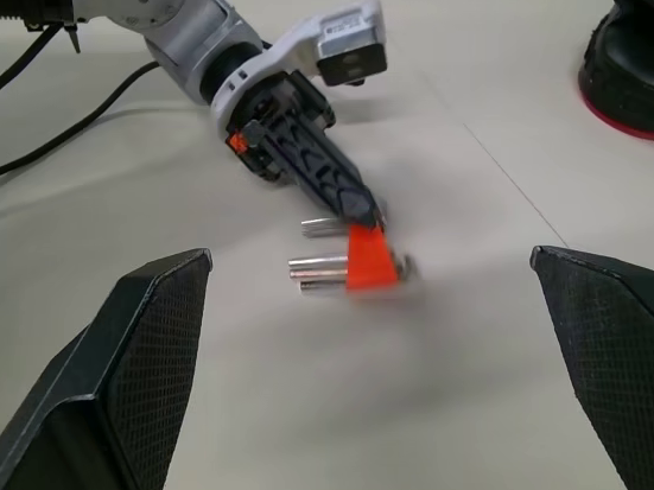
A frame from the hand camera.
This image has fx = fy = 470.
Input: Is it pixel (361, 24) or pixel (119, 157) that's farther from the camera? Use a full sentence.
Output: Of pixel (361, 24) and pixel (119, 157), the more distant from the viewpoint is pixel (119, 157).
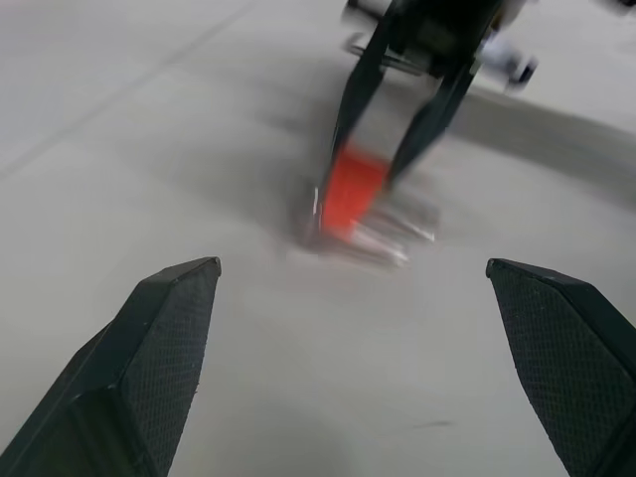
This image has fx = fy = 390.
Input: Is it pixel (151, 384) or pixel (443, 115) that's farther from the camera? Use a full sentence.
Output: Of pixel (151, 384) and pixel (443, 115), the more distant from the viewpoint is pixel (443, 115).
